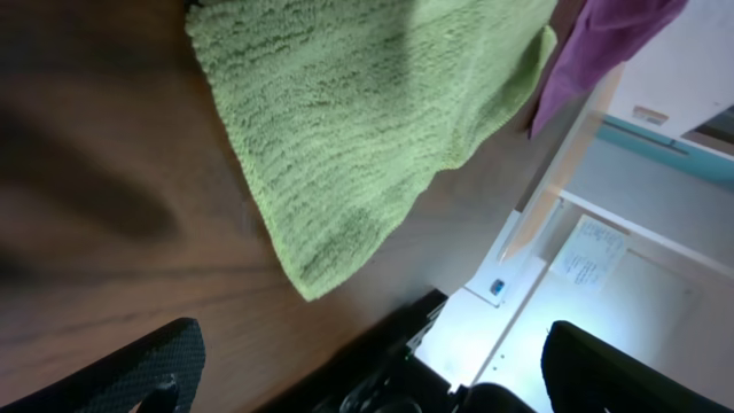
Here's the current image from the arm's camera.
After going 20cm forward, am I still short of the green cloth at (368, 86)? (Y/N)
N.

Across and up/down, how far is the green cloth from where the TCP is pointing?
0.0cm right, 5.0cm up.

